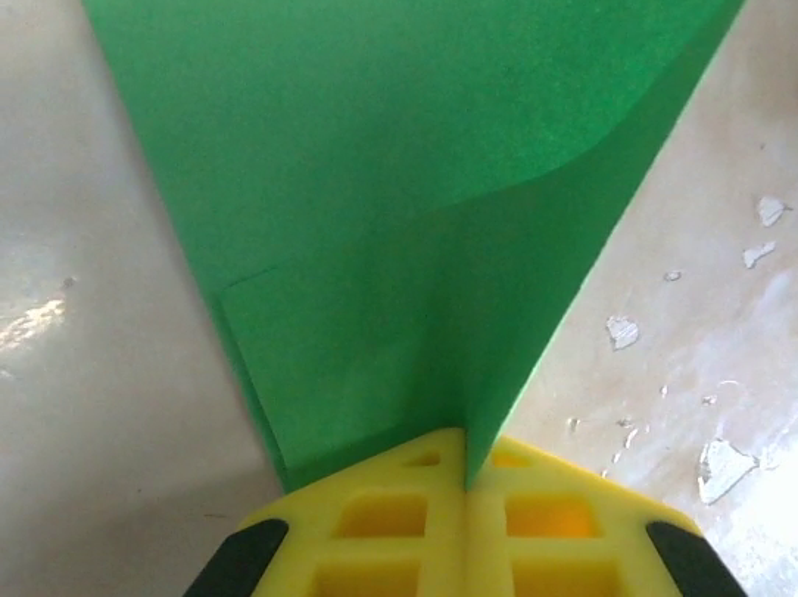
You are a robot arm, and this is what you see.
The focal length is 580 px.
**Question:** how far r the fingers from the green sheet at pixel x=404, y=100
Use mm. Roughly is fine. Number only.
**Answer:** 58

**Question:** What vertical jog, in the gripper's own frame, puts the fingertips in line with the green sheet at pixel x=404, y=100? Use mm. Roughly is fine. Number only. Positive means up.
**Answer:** 53

